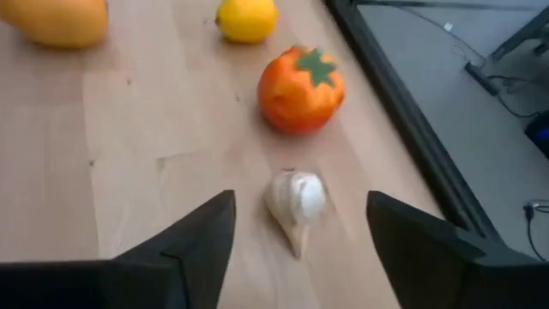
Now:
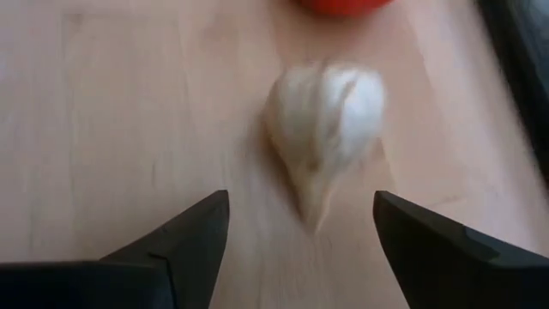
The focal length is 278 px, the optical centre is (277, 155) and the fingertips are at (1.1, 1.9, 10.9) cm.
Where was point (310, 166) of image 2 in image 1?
[292, 223]
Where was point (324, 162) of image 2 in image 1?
[298, 221]
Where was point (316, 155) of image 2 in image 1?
[293, 218]
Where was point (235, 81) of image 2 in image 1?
[246, 180]
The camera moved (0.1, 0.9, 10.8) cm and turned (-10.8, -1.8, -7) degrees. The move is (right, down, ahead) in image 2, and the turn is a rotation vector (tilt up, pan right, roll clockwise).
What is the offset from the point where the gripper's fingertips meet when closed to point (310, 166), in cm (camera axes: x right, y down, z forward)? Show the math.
Same point in image 1: (292, 223)
Lens distortion: small
With the camera's turn undone = (292, 223) rotated by (10.8, 1.8, 7) degrees = (295, 171)
Parallax in x = 295 - 310 = -15 px
Pixels from centre = 295 - 277 = 18 px
Depth = (focal length * move right - pixels from centre * move ahead) / parallax = (278 * 0.1 - 18 * 10.8) / (-15) = (27.8 - 194.4) / (-15) = -166.6 / (-15) = 11.1 cm
Right of the camera = (x - centre x) * depth / focal length = (310 - 277) * 11.1 / 278 = 1.3 cm
Down from the camera = (y - centre y) * depth / focal length = (166 - 155) * 11.1 / 278 = 0.4 cm
Offset = (right, down, depth) - fingertips = (1.3, 0.4, 11.1) - (1.1, 1.9, 10.9) = (0.2, -1.5, 0.2) cm
Between the fingers? maybe
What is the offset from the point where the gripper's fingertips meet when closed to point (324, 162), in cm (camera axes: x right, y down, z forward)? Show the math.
Same point in image 1: (298, 221)
Lens distortion: small
With the camera's turn undone = (298, 221) rotated by (10.8, 1.8, 7) degrees = (301, 170)
Parallax in x = 301 - 324 = -23 px
Pixels from centre = 301 - 277 = 24 px
Depth = (focal length * move right - pixels from centre * move ahead) / parallax = (278 * 0.1 - 24 * 10.8) / (-23) = (27.8 - 259.2) / (-23) = -231.4 / (-23) = 10.1 cm
Right of the camera = (x - centre x) * depth / focal length = (324 - 277) * 10.1 / 278 = 1.7 cm
Down from the camera = (y - centre y) * depth / focal length = (162 - 155) * 10.1 / 278 = 0.3 cm
Offset = (right, down, depth) - fingertips = (1.7, 0.3, 10.1) - (1.1, 1.9, 10.9) = (0.6, -1.6, -0.8) cm
Between the fingers? no
